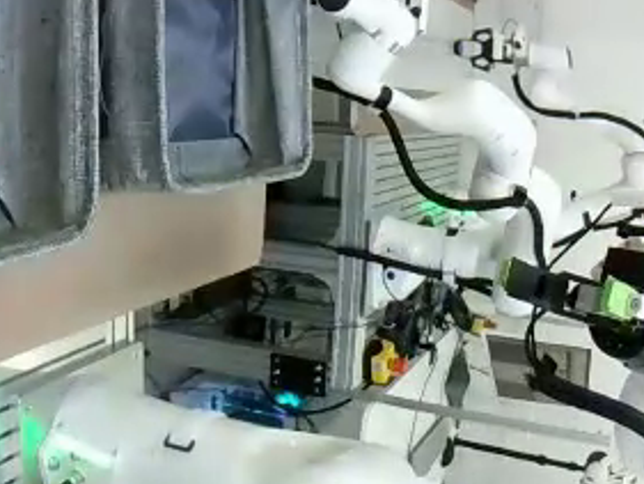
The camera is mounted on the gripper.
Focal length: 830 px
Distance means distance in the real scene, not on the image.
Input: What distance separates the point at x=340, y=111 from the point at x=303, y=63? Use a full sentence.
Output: The point at x=340, y=111 and the point at x=303, y=63 are 1130 mm apart.
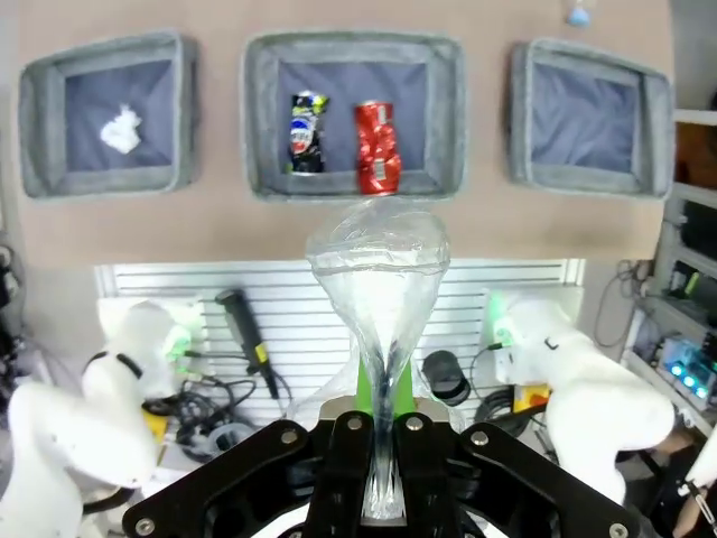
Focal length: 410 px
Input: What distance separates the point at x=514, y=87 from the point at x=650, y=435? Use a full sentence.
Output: The point at x=514, y=87 and the point at x=650, y=435 are 546 mm apart.
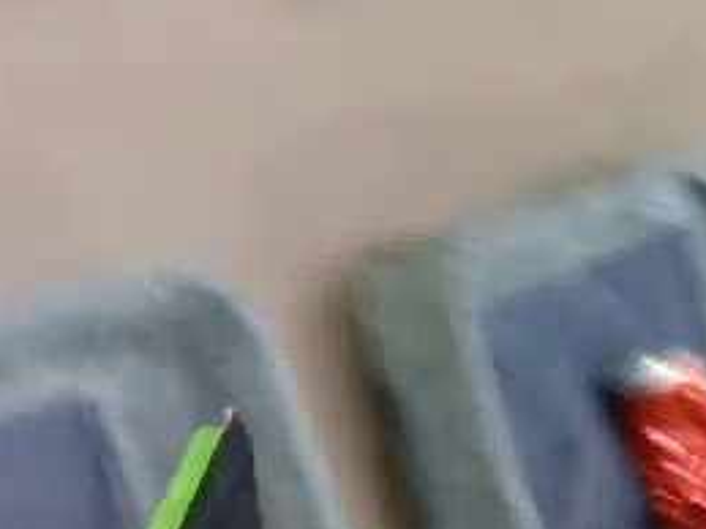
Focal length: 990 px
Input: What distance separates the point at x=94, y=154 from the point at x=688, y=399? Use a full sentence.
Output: The point at x=94, y=154 and the point at x=688, y=399 are 304 mm apart.
